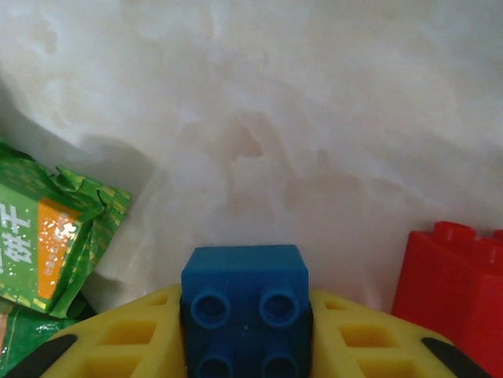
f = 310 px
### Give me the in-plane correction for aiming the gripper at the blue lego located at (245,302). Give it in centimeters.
left: 0.1 cm, up: 1.3 cm

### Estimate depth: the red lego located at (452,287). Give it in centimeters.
7.1 cm

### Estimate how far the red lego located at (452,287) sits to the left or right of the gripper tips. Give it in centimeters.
right: 4.7 cm

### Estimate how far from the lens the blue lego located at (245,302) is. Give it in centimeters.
7.8 cm

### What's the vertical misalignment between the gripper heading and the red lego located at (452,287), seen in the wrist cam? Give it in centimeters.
up: 2.1 cm

